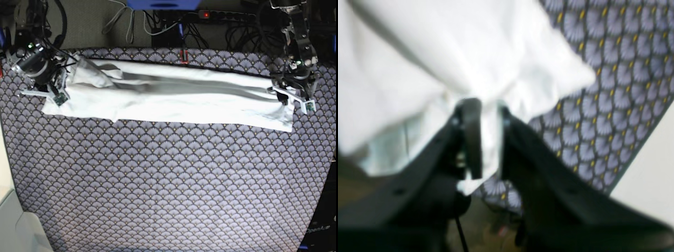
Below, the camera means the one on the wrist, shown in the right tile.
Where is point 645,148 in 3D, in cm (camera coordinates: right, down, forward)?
(20.9, 3.4, 30.9)

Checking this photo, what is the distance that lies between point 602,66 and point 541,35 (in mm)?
113

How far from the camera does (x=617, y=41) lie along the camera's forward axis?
8.99 inches

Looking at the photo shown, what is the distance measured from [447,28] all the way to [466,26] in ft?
0.043

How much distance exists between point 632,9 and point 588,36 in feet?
0.218

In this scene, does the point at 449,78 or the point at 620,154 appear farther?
the point at 620,154

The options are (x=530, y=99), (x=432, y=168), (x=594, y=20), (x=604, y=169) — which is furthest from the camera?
(x=604, y=169)

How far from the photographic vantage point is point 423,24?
0.374ft

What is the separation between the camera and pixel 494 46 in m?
0.135

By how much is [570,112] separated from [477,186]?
133 millimetres

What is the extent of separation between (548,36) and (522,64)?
0.114 ft

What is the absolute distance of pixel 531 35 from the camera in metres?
0.147

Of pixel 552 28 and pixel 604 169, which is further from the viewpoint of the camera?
pixel 604 169

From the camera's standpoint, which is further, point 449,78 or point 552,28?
point 552,28

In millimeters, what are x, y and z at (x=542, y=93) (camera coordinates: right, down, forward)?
(27, -25, 149)

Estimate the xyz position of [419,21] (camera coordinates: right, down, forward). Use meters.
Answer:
(-0.053, -0.064, 0.113)

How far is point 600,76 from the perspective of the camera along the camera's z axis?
0.232 metres

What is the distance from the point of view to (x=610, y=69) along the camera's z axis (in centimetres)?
23.6

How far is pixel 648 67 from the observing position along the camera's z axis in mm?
263

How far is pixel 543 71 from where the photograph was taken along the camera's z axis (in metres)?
0.147

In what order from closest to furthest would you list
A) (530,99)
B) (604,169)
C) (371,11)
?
(371,11)
(530,99)
(604,169)

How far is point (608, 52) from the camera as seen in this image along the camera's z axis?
22.7 centimetres

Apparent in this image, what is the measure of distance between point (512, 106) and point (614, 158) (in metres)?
0.206
